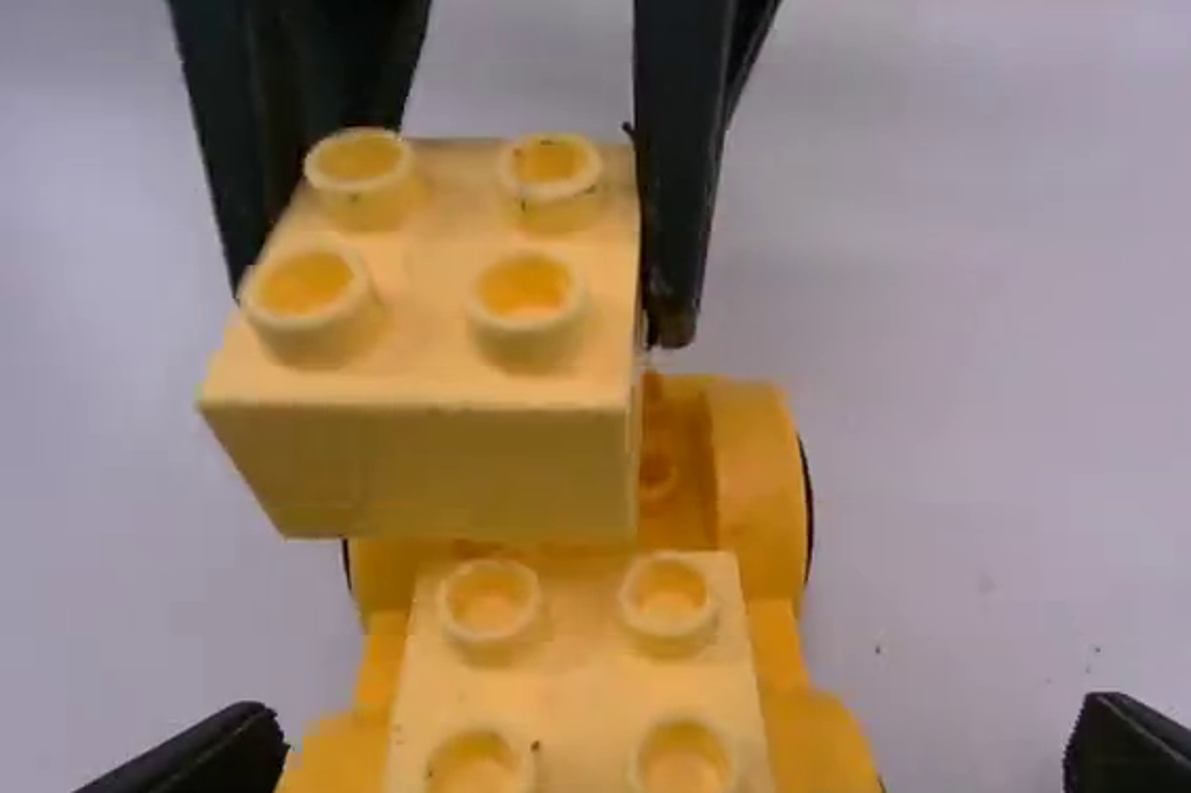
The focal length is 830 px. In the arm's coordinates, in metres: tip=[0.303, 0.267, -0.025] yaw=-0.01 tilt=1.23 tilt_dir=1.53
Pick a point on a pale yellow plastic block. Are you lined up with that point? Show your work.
Pale yellow plastic block: at (581, 789)
Spot straight below the gripper: (681, 745)
Offset right in the image ≈ -0.010 m
Offset up in the image ≈ -0.015 m
Image right, in the arm's axes = (cos(yaw), sin(yaw)) = (cos(-0.01), sin(-0.01)) = (1.000, -0.010)
Image up, in the arm's axes = (-sin(yaw), cos(yaw)) = (0.010, 1.000)
Move = offset right × image right + offset up × image up = -0.010 × (1.000, -0.010) + (-0.015) × (0.010, 1.000) = (-0.010, -0.015) m
New position = tip + move = (0.303, 0.267) + (-0.010, -0.015) = (0.293, 0.252) m
Length of the move = √((-0.010)² + (-0.015)²) = 0.018 m
Lined up (within 0.02 m)? 0.018 < 0.02, so yes
